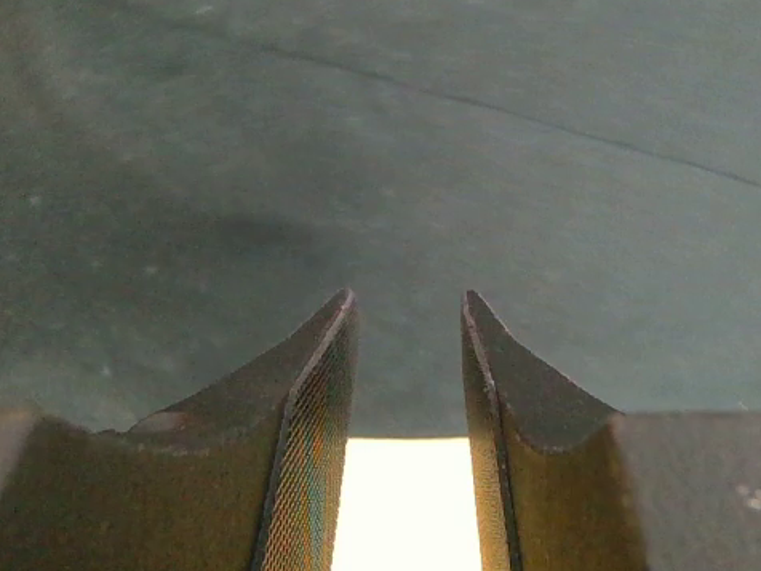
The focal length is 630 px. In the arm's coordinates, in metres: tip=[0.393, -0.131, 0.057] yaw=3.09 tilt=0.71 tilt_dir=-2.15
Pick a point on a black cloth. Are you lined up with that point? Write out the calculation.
Black cloth: pixel (608, 83)
Where the gripper would land if lowered vertically: (359, 257)
Gap right in the image ≈ 0.084 m
Gap up in the image ≈ 0.048 m
Image right, in the arm's axes = (cos(yaw), sin(yaw)) = (cos(3.09), sin(3.09)) = (-0.999, 0.052)
Image up, in the arm's axes = (-sin(yaw), cos(yaw)) = (-0.052, -0.999)
Move = gap right × image right + gap up × image up = 0.084 × (-0.999, 0.052) + 0.048 × (-0.052, -0.999) = (-0.086, -0.044) m
New position = tip + move = (0.393, -0.131) + (-0.086, -0.044) = (0.307, -0.175) m
Length of the move = √((-0.086)² + (-0.044)²) = 0.097 m
Lined up (within 0.02 m)? 0.097 ≥ 0.02, so no
